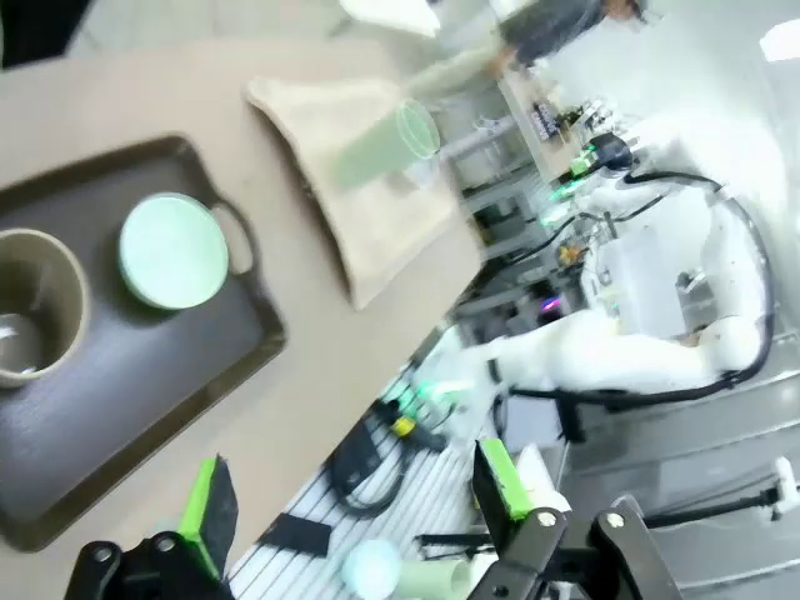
The z-distance from the camera to the tray is 15.8 in.
The pale green cup at x=404, y=138 is roughly 2.9 in across.
The mint-green bowl at x=173, y=249 lies at a distance from the pale green cup at x=404, y=138 of about 13.5 in.
